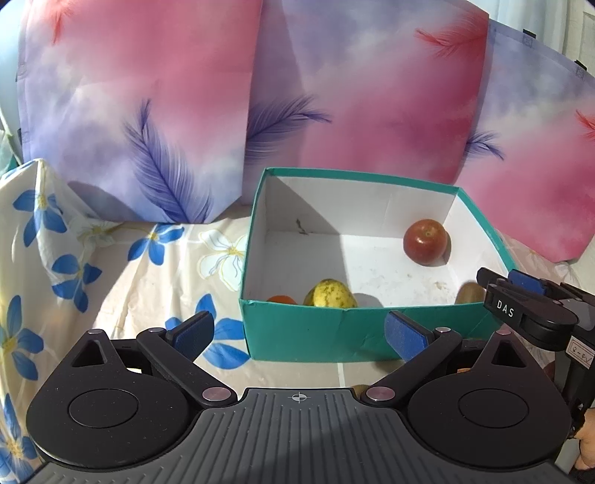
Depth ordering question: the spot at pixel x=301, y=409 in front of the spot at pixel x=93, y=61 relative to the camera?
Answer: Yes
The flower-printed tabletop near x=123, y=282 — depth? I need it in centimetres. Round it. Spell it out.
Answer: Thirty-three centimetres
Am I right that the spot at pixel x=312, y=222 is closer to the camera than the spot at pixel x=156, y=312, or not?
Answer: No
